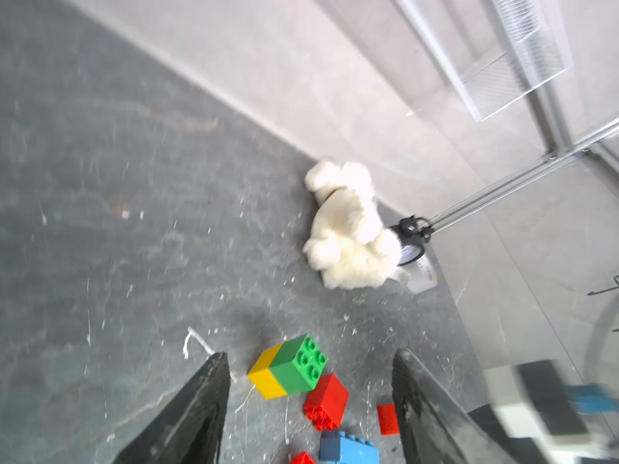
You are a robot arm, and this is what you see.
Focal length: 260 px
In screen terms, is the plush toy at <341, 190> up or down from the green brick at <297, 366>?
Up
The plush toy at <341, 190> is the target. Does the yellow brick at <261, 376> need to go farther from the camera or closer to it to reach it? Answer with one word.
Farther
The direction from the plush toy at <341, 190> to the yellow brick at <261, 376> in the image: down or up?
Down
The plush toy at <341, 190> stays put while the green brick at <297, 366> is moved to it. Is that move closer to the camera or farther from the camera?
Farther
Is the width of the green brick at <297, 366> over 0.1 m? True or false?
False
